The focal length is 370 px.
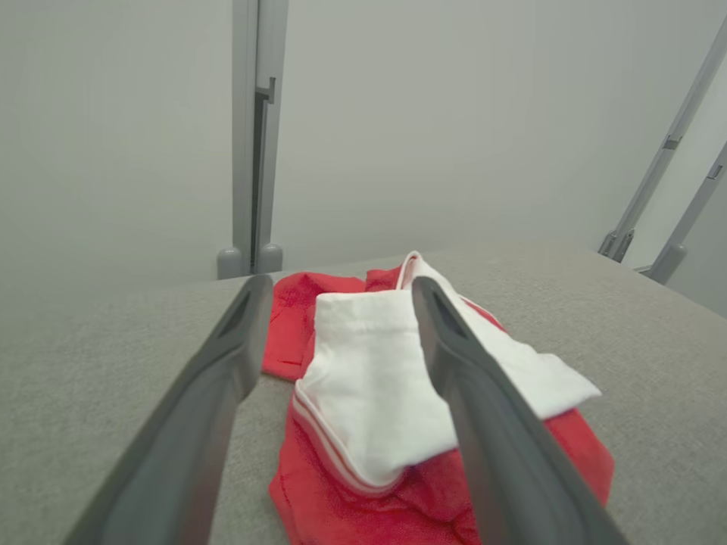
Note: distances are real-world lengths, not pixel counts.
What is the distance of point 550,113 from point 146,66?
2.361 feet

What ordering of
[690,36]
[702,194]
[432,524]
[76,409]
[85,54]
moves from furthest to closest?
[702,194], [690,36], [85,54], [76,409], [432,524]

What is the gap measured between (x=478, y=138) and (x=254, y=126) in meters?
0.42

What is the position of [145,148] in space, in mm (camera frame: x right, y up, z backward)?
(-286, 162, -470)

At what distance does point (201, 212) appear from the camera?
553 mm

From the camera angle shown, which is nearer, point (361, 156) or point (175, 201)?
point (175, 201)

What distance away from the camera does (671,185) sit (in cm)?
100.3

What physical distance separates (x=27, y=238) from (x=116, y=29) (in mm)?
289

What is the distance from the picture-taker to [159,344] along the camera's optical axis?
0.24 meters

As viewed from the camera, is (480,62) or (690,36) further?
(690,36)

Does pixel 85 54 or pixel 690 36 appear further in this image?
pixel 690 36

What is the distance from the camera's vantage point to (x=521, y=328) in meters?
0.31

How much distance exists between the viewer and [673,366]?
0.31 meters

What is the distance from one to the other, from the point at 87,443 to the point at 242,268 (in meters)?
0.48

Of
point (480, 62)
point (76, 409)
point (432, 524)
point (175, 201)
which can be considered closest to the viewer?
point (432, 524)

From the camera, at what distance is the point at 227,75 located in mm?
471

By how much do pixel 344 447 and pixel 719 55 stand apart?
4.041ft

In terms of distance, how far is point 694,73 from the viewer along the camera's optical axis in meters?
0.87

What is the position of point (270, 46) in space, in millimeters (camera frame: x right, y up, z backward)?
(-122, 299, -475)

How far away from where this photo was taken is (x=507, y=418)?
64mm

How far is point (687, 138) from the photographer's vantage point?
943mm

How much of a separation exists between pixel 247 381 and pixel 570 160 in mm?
962

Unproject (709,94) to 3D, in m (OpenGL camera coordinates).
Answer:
(0.853, 0.439, -0.881)
